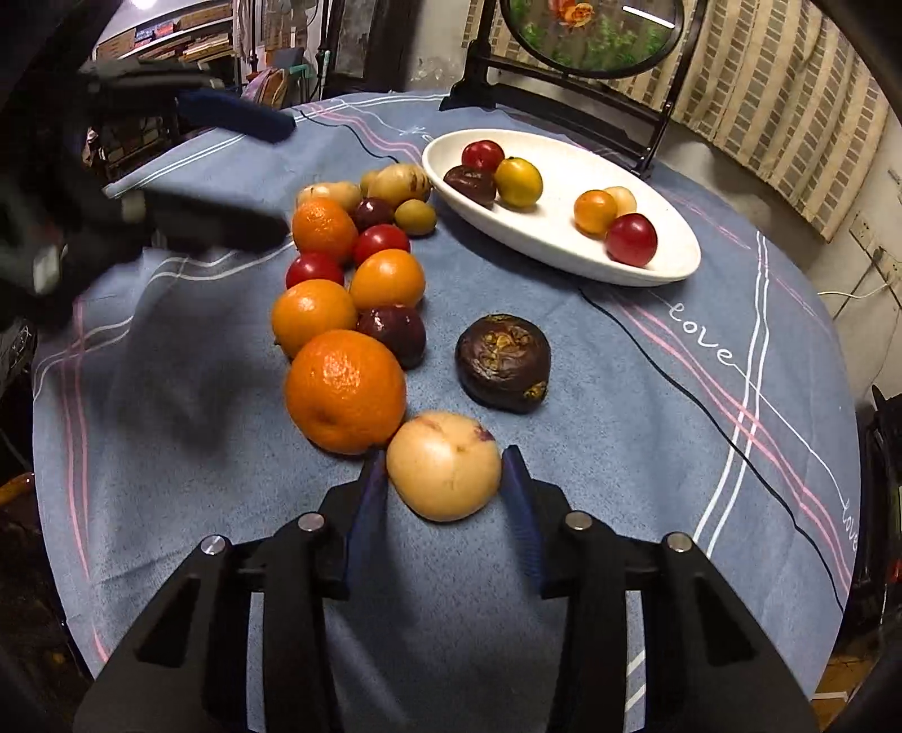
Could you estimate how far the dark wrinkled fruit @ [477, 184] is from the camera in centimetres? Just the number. 22.6
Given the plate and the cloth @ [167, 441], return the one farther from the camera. plate
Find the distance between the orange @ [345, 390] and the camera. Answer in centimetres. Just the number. 10.8
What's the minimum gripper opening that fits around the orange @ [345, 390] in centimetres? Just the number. 4.3
